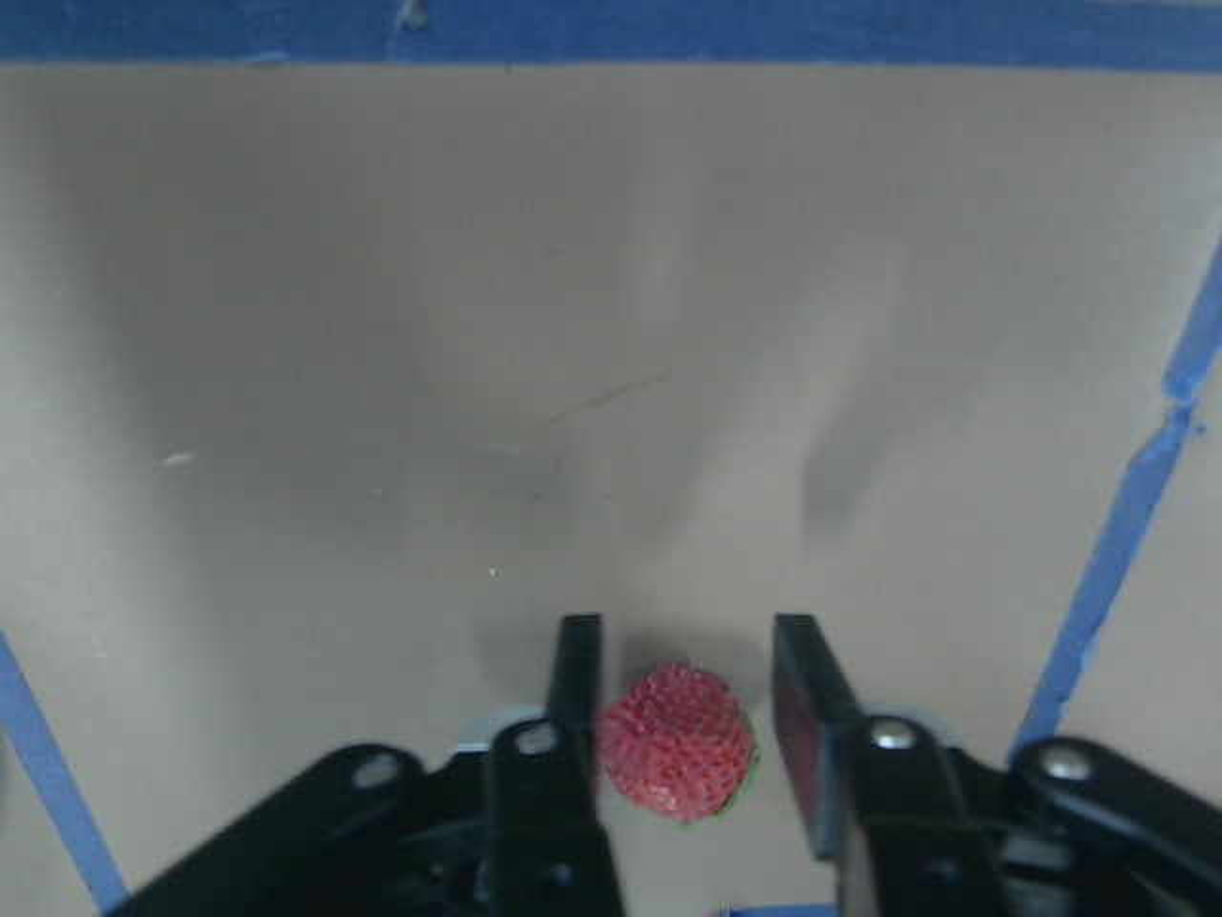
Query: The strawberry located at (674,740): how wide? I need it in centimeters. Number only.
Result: 3.0
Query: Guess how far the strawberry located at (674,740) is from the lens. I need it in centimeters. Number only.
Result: 17.3
